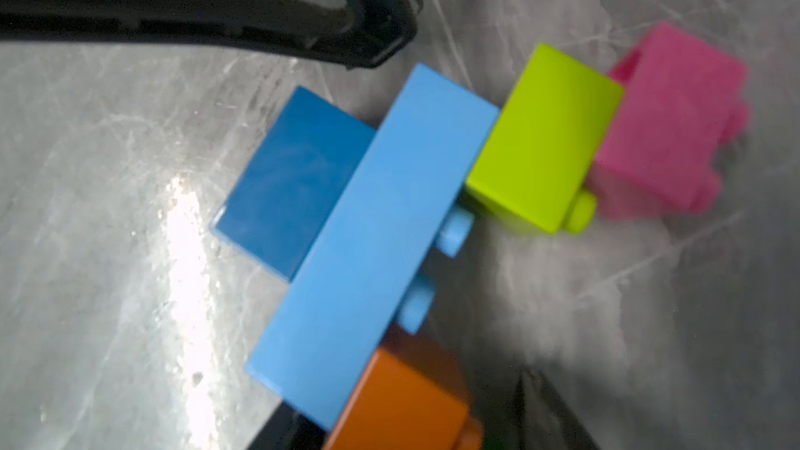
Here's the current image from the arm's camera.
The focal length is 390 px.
What's the hand-relative offset to the long light-blue brick located at column 372, row 246, in millimetres? Tell me briefly.
Answer:
8 millimetres left, 43 millimetres up and 4 millimetres back, relative to the hand.
